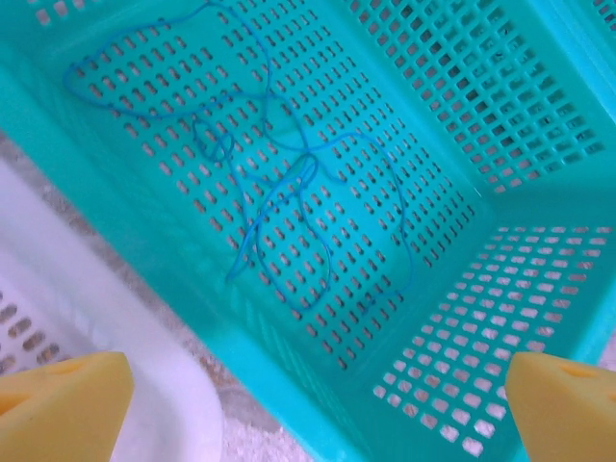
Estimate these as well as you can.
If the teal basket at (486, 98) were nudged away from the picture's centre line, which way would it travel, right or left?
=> right
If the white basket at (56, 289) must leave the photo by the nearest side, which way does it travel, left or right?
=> left
